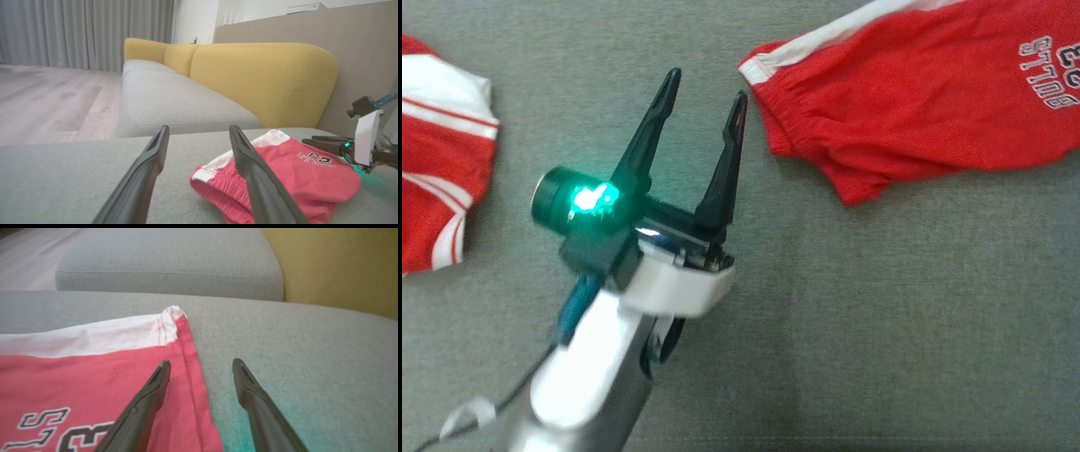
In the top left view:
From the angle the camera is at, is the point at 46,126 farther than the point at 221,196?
Yes

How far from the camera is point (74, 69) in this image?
8.690 feet

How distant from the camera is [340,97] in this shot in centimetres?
70.5

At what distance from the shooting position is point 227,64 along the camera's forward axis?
98.5cm

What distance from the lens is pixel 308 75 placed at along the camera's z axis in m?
0.595

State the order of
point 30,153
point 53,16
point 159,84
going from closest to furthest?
point 30,153, point 159,84, point 53,16

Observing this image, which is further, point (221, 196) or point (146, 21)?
point (146, 21)

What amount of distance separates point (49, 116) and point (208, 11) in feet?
6.248

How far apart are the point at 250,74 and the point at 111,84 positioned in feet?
6.348

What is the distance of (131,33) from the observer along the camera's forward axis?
2.953m

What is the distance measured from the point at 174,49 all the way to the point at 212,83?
3.739 feet

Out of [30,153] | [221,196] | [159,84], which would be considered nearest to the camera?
[221,196]

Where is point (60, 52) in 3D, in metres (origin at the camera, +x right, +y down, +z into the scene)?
(-2.472, -1.192, 2.590)

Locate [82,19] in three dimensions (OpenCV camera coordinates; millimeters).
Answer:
(-2036, -1763, 2558)

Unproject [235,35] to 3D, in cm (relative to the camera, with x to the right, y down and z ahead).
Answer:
(34.1, -77.5, 139.8)

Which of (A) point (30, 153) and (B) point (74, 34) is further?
(B) point (74, 34)

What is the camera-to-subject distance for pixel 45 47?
2481mm

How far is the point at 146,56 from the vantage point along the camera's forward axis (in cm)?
244.5

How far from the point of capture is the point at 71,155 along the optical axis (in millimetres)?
230

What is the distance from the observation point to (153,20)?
3.025 meters

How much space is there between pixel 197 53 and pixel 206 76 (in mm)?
325

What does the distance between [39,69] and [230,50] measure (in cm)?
304.8

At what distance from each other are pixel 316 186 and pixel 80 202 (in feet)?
0.914
